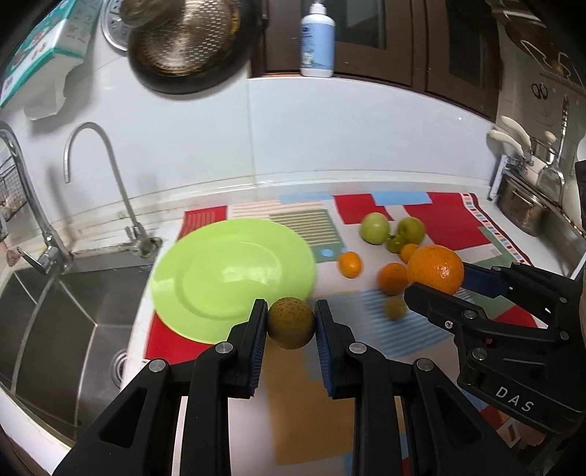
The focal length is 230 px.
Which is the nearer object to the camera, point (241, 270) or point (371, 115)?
point (241, 270)

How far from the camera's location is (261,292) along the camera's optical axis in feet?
0.881

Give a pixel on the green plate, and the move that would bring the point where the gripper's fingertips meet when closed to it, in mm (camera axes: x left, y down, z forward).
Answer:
(220,271), offset (96, -4, 166)

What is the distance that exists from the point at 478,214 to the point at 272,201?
51.8cm

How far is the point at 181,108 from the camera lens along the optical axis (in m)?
0.298

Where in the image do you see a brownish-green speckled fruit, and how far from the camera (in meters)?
(291, 322), 0.104 meters

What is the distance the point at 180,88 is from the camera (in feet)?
0.851

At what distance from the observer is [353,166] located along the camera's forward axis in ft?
1.398

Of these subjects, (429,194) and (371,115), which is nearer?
(371,115)

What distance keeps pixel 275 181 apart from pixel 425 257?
34.7cm

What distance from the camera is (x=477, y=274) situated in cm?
11.6

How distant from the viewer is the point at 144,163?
345 millimetres

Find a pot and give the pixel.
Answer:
[520,209]

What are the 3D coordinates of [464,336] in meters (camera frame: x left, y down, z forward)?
(-0.084, 0.042, 0.079)

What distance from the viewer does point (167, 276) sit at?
10.80 inches

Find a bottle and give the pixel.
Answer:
(317, 40)

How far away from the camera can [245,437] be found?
143 mm

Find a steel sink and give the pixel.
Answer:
(55, 322)

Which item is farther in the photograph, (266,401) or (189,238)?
(189,238)

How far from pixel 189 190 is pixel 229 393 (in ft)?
1.356

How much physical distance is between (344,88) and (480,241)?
403mm

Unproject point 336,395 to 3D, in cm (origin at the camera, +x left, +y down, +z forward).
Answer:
(-1.6, 5.2, 6.7)
